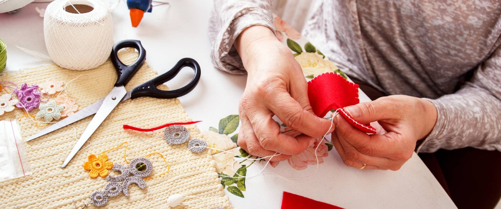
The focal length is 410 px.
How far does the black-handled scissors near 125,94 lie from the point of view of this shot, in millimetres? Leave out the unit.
426
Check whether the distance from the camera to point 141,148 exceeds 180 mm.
Yes.
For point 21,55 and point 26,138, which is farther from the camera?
point 21,55
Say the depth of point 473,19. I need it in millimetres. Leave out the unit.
507
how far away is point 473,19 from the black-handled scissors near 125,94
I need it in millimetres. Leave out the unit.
429
